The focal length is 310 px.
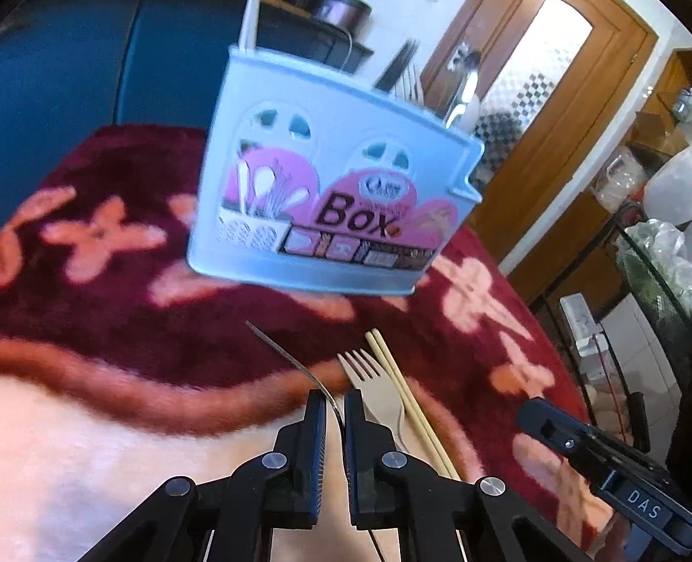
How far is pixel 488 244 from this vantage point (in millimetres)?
1558

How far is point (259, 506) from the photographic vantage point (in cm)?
5.4

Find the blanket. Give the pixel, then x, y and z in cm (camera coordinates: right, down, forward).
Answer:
(90, 300), at (-14.5, 0.6, 13.5)

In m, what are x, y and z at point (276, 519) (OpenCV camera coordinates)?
(-0.017, 0.056, 0.058)

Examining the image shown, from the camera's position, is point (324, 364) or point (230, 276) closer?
point (324, 364)

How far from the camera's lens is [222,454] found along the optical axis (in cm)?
11.3

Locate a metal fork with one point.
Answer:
[293, 364]

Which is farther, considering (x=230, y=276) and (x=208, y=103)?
(x=208, y=103)

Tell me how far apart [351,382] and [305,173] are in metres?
0.116

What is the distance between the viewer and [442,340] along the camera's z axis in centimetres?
23.6

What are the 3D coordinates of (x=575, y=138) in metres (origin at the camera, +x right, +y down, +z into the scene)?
(1.092, -0.724, 1.091)

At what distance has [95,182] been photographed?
0.687 ft

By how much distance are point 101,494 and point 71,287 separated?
0.400ft

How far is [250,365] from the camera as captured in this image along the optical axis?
0.501 feet

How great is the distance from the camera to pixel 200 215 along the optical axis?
0.566 feet

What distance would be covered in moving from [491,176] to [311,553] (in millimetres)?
1628

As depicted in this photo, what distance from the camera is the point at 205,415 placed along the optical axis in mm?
122

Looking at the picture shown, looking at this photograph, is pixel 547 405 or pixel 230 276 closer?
pixel 547 405
